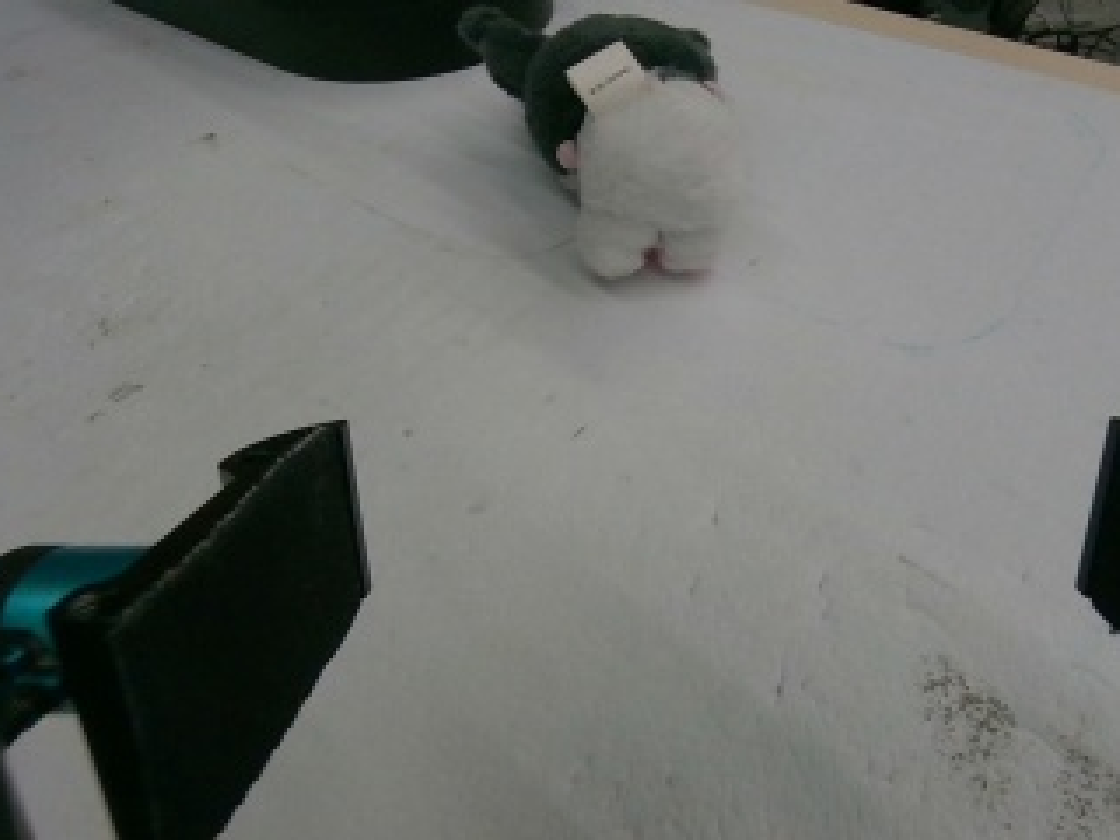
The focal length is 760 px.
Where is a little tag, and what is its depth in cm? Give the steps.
Location: (607, 78)
Endpoints: (580, 94), (635, 63)
Apparent size = sqrt((635 - 580)^2 + (94 - 63)^2) = 63 px
Real size ≈ 1.7 cm
Distance from the camera = focal length * real size / apparent size = 760 * 1.7 / 63 = 20.5 cm
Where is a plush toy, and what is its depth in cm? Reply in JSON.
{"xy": [642, 152], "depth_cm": 20.2}
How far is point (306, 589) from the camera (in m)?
0.08
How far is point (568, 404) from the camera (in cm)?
20.3
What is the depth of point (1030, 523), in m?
0.18
